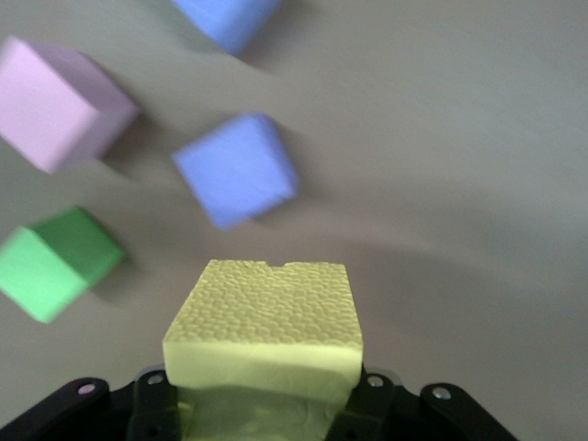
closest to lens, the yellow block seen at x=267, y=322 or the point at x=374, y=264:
the yellow block seen at x=267, y=322
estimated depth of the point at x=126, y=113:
28.1 centimetres
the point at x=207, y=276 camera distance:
15.3 centimetres
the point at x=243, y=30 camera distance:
25.2 centimetres
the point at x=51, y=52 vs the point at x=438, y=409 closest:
the point at x=438, y=409
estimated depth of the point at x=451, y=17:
26.1 centimetres
